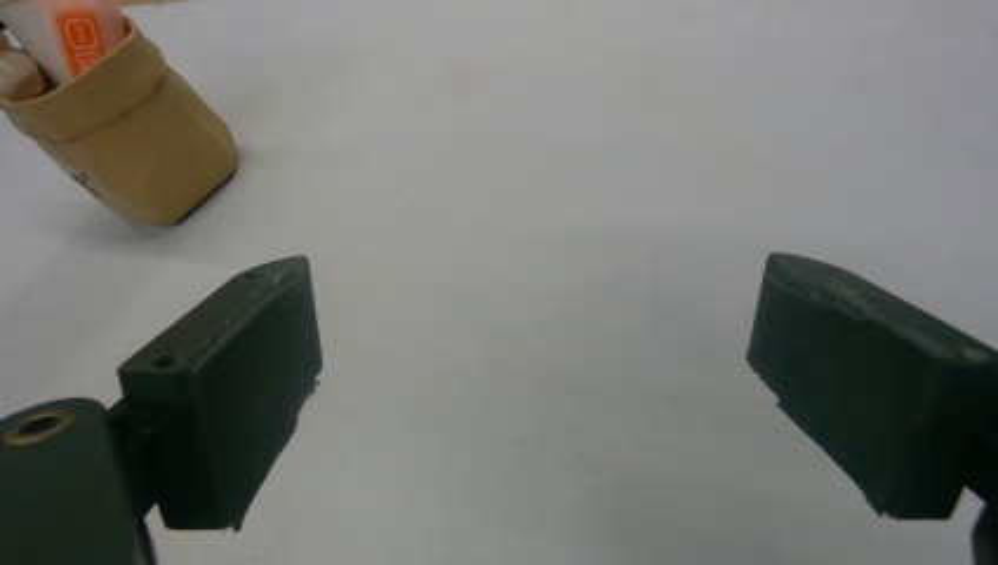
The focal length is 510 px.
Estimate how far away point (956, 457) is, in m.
0.07
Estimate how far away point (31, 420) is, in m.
0.06
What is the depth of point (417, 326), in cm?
19.1
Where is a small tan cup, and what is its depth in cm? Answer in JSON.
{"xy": [125, 128], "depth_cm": 22.5}
